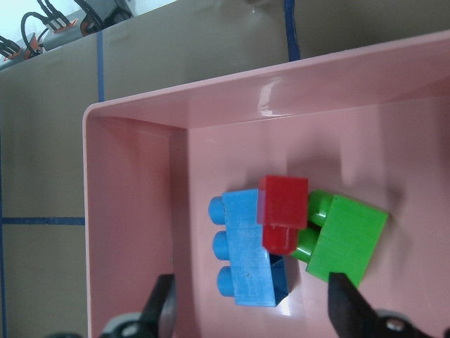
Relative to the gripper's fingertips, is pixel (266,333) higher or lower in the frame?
lower

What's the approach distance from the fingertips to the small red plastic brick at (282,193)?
about 2.9 in

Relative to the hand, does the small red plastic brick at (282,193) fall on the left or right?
right

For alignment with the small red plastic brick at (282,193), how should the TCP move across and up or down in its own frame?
right 1.1 in / up 1.3 in

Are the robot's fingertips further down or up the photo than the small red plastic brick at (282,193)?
down

